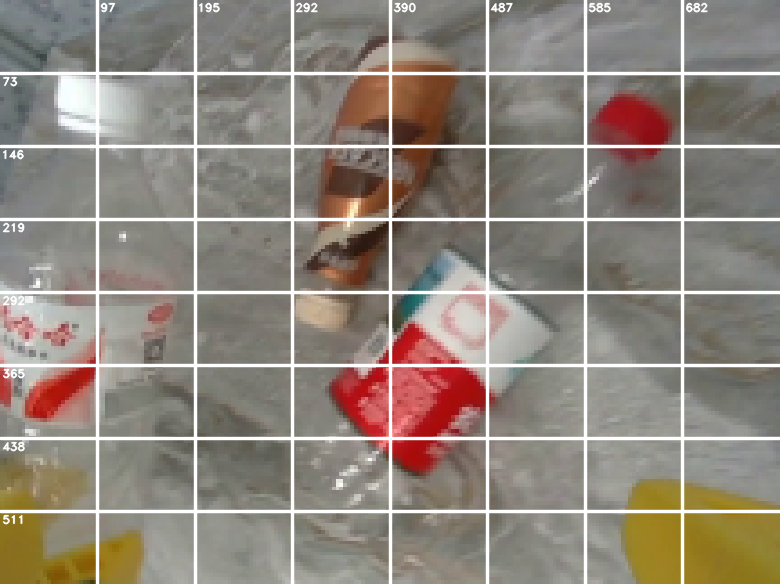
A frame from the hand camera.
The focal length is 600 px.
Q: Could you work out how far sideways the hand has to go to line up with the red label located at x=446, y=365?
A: 5.1 centimeters right, roughly.
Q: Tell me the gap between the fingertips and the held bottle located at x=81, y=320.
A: About 13.3 centimeters.
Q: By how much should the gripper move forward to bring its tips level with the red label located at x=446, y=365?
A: 14.7 centimeters along the approach axis.
